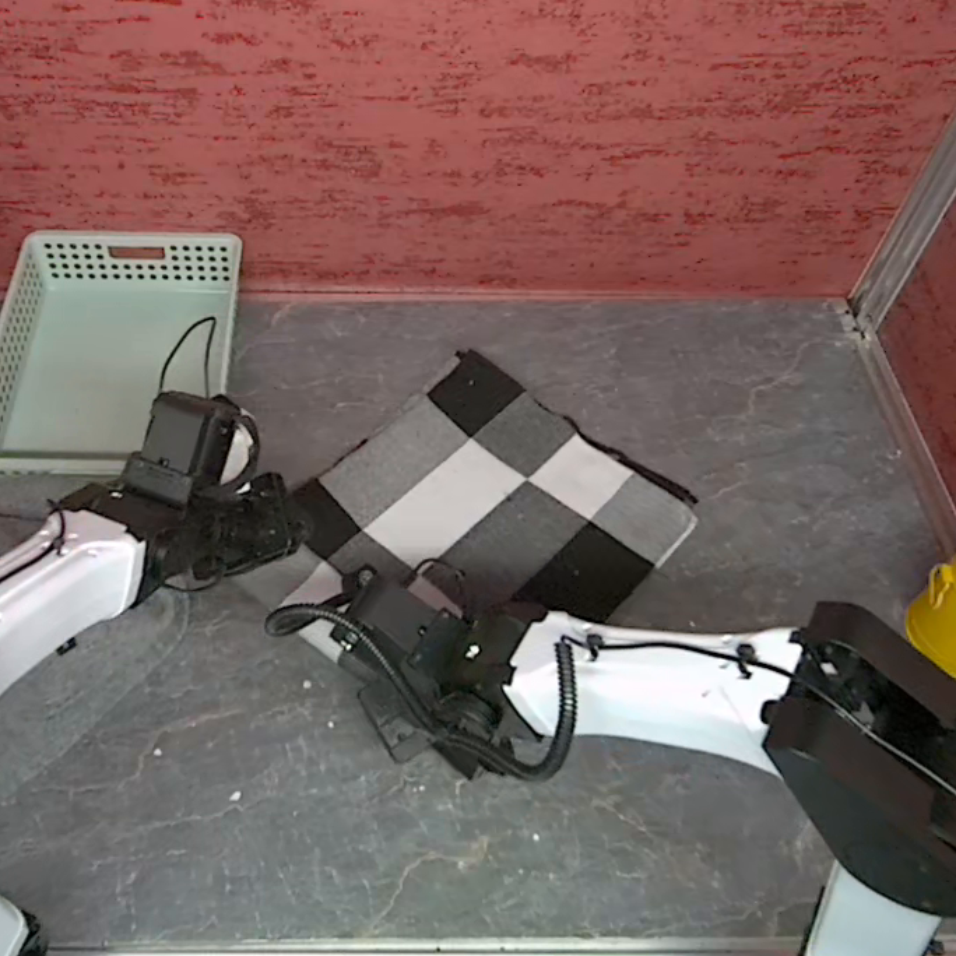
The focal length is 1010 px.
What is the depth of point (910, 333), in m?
1.209
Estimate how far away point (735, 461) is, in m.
1.089
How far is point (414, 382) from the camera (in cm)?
115.8
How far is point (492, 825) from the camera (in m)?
0.851
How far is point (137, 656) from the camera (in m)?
0.922
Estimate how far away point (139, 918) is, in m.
0.806
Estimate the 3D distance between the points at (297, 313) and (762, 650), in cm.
79.3
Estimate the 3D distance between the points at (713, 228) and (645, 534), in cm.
39.1
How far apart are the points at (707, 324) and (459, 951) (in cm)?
76.2
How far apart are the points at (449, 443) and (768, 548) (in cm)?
34.0
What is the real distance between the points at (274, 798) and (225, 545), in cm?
24.2
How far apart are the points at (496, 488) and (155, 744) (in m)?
0.417
